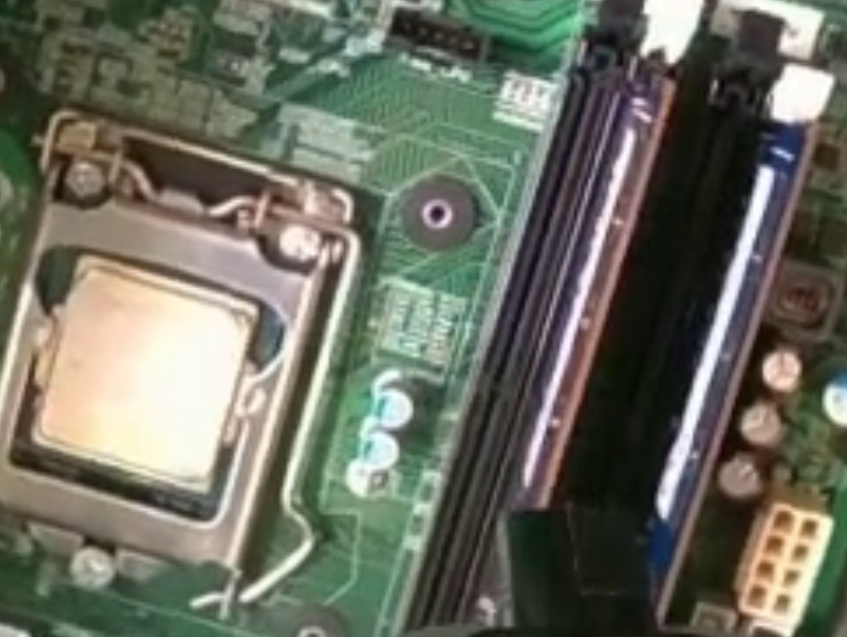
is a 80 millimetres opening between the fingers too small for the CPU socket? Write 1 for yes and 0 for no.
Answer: 0
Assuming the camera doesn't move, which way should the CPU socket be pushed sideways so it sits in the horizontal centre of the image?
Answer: right
